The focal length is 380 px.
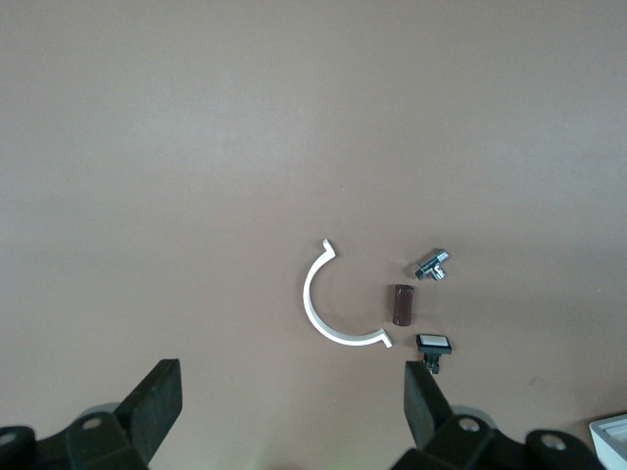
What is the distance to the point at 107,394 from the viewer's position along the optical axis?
693mm

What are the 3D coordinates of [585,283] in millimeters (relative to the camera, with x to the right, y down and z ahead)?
(418, 69, 586)

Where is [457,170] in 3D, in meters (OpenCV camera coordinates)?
(0.214, -0.104, 0.577)

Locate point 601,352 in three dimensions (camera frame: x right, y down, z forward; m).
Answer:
(0.453, 0.181, 0.600)

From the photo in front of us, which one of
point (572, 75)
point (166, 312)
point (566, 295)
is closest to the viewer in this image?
point (572, 75)

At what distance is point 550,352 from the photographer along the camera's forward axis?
60.7cm

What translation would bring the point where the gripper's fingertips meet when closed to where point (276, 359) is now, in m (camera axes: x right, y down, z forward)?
(-0.058, 0.145, 0.488)

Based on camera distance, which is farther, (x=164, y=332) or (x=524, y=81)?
(x=164, y=332)

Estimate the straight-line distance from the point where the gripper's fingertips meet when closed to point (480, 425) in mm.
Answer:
83

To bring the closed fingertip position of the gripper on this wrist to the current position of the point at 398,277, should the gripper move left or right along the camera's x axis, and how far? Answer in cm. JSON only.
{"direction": "right", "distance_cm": 14.1}

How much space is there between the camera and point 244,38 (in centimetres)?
57.5

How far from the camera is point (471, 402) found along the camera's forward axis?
0.632 meters

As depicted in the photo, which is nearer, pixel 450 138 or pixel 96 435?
pixel 96 435

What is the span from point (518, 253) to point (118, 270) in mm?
662

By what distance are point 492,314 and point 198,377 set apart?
0.511m

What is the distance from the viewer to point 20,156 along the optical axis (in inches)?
25.04

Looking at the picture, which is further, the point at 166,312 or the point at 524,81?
the point at 166,312

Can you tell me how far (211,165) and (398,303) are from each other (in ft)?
1.211

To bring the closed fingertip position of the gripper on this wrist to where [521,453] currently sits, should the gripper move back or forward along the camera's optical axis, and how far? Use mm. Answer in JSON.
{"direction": "back", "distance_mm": 64}

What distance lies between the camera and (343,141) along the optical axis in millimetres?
586

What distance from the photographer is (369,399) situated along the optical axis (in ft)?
2.125

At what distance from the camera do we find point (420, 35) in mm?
552

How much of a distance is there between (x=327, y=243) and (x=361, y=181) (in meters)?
0.110

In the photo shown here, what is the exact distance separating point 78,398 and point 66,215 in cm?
34.0

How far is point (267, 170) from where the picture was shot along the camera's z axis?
1.979ft

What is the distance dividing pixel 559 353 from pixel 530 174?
29.3 cm

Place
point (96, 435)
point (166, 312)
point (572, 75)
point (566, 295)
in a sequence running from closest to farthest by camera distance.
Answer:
point (96, 435) → point (572, 75) → point (566, 295) → point (166, 312)
